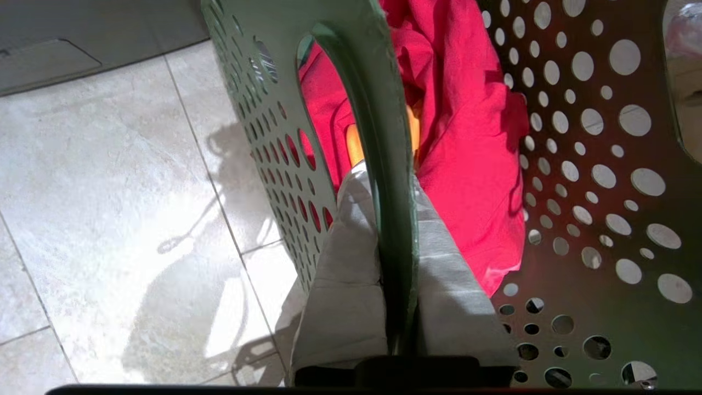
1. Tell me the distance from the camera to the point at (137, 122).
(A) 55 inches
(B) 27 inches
(B) 27 inches
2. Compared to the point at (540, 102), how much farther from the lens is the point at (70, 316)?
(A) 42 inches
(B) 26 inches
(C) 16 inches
(C) 16 inches
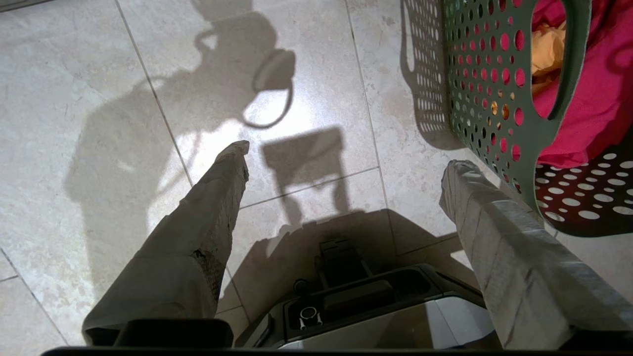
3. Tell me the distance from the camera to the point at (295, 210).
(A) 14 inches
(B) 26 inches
(B) 26 inches
